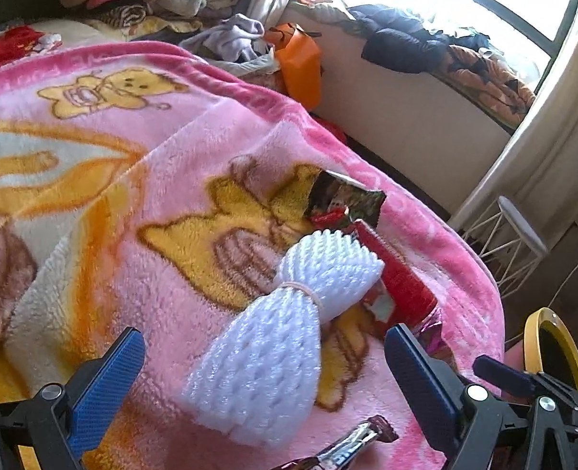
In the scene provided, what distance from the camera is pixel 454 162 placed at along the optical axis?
4.216 feet

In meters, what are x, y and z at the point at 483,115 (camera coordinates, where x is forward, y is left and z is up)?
(1.089, -0.932, 0.573)

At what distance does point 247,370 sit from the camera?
0.321 feet

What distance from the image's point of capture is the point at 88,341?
0.110 metres

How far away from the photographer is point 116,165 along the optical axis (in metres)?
0.216

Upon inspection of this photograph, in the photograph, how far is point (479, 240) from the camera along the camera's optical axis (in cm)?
109.8

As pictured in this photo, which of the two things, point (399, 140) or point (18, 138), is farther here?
point (399, 140)

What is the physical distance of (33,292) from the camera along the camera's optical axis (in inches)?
4.14

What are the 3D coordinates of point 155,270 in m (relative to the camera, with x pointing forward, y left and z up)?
(0.156, 0.076, -0.020)

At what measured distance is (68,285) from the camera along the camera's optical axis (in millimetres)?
118

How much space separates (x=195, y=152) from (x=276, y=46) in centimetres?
131.8

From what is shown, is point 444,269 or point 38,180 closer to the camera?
point 38,180

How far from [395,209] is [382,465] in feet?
0.851

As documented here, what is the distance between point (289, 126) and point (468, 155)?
1297 mm

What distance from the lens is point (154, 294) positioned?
144 mm

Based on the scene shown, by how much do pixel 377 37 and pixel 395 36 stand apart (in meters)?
0.100

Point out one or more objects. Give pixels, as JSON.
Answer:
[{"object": "white wire stool", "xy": [510, 243]}, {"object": "rubber band", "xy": [302, 288]}]

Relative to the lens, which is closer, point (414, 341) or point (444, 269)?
point (414, 341)
